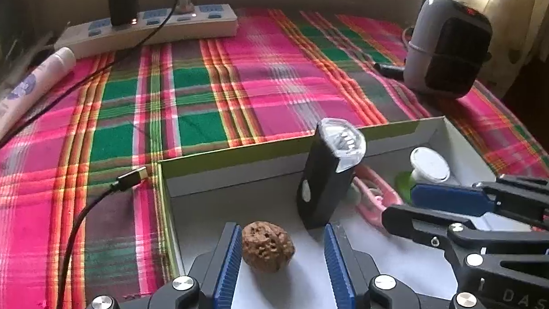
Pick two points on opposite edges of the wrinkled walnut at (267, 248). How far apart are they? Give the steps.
Physical span ≈ 2.7 cm
Endpoints: (267, 273), (269, 222)
Apparent span = √((269 - 267)² + (273 - 222)²) = 51 px
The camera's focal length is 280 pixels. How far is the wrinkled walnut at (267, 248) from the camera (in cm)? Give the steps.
Distance from the camera = focal length · physical span / apparent span = 280 · 2.7 / 51 = 14.8 cm
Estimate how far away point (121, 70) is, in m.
0.262
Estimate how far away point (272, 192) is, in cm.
18.5
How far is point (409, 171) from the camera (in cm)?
21.1
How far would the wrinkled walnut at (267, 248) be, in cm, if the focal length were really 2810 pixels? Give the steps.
Distance from the camera = focal length · physical span / apparent span = 2810 · 2.7 / 51 = 148.8 cm
